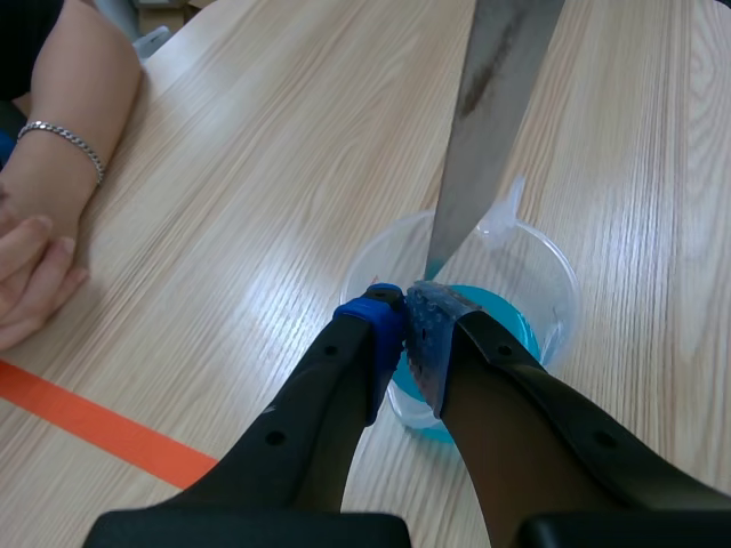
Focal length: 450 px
Which of point <110, 70> and point <324, 394> is at the greater distance from the camera? Tell me briefly.
Point <110, 70>, I'd say.
Which of point <103, 312> and point <295, 391> is at the greater distance from the camera? Tell me briefly.
Point <103, 312>, I'd say.
How far back from the lens is point <256, 114>? Answer in a sentence.
I'd estimate 42.3 cm.
Tell me how far into the scene point <600, 17> sits, measured from the camera. Answer in a sentence.
It's roughly 42.4 cm from the lens.
